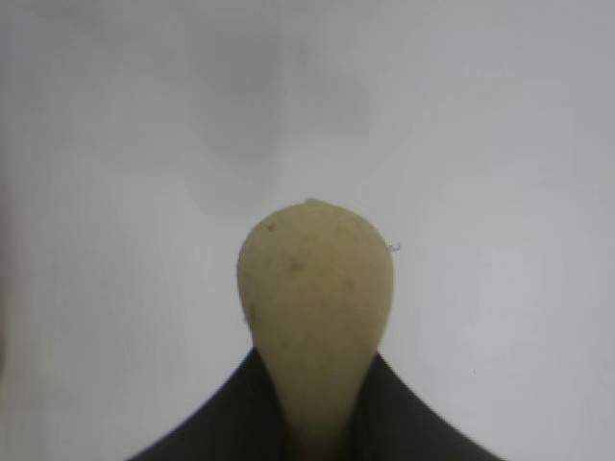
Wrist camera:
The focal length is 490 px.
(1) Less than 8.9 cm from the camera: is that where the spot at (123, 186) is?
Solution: No
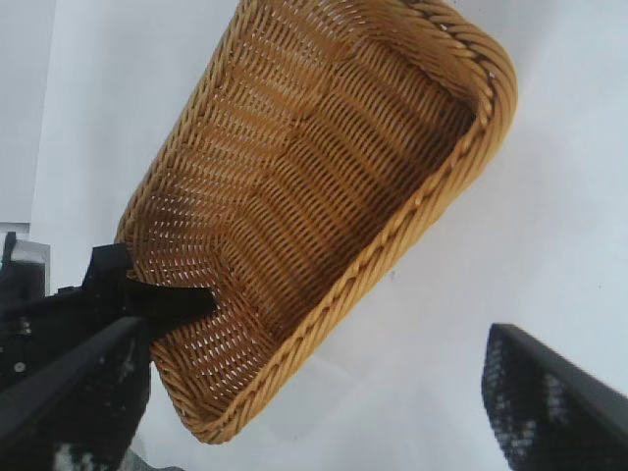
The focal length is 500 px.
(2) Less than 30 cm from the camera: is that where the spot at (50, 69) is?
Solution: No
